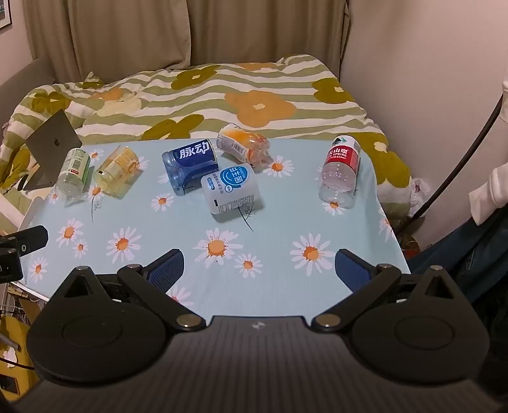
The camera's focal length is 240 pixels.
How wide should I open the fingers to get around the blue cup? In centimeters, please. Answer: 8.5 cm
